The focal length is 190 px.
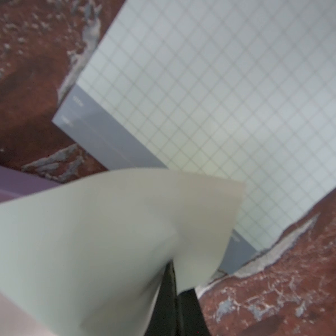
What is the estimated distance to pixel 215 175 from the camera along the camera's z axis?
0.254 ft

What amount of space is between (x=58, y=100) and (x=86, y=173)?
30 millimetres

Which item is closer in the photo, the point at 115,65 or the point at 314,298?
the point at 115,65

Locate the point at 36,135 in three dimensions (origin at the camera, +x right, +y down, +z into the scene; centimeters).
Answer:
(-5.7, -1.3, 8.4)

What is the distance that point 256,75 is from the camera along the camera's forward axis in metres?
0.066

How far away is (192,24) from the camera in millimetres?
64

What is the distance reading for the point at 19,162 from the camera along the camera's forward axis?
0.288ft

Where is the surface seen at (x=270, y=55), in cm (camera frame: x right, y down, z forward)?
(3.5, -3.6, 6.4)

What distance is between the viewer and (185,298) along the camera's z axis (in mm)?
71

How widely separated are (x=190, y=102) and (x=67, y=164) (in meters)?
0.060

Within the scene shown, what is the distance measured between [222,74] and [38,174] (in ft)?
0.289

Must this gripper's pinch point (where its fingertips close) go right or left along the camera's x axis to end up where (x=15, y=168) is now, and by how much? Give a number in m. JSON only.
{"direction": "left", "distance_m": 0.073}

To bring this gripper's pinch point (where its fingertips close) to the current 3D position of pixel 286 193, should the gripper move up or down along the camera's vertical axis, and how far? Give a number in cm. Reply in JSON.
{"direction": "up", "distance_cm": 3.9}

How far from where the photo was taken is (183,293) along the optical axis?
0.241 feet

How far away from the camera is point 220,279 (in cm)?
9.7

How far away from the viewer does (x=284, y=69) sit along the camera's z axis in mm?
64

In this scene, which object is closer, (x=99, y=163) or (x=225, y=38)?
(x=225, y=38)

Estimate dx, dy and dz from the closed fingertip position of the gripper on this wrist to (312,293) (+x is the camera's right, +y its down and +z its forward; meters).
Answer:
(0.071, 0.012, 0.000)

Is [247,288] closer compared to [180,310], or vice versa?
[180,310]

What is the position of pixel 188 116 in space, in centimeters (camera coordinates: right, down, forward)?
(0.8, -1.8, 7.2)

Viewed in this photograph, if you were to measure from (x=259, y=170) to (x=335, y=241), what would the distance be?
53 millimetres

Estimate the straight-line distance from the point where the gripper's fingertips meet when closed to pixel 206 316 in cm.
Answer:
3.4

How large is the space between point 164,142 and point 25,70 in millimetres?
61

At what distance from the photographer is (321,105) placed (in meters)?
0.067
